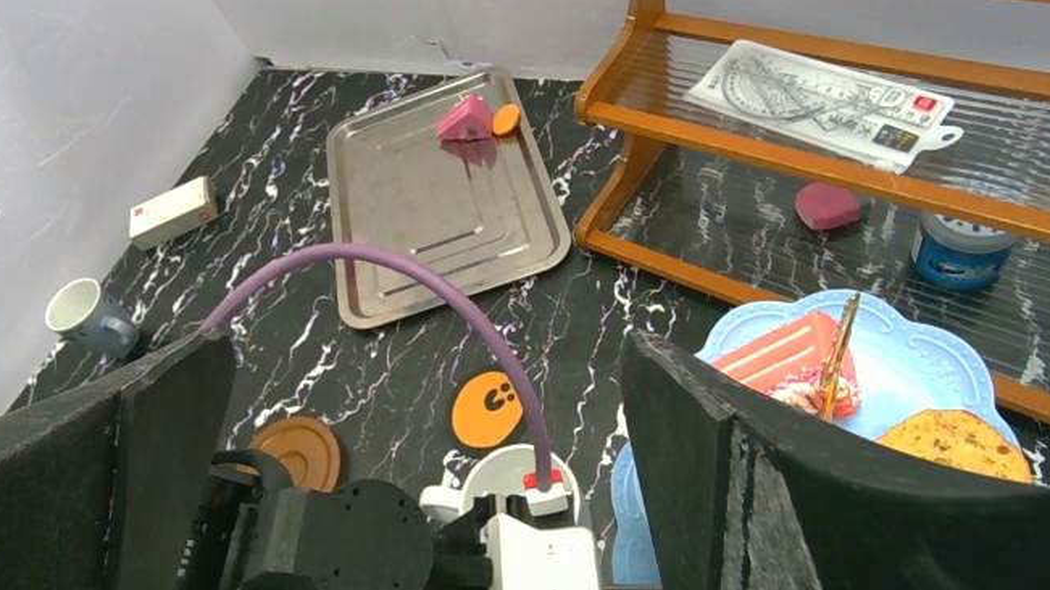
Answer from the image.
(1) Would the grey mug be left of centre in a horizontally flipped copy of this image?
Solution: no
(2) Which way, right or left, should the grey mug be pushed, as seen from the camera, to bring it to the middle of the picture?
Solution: right
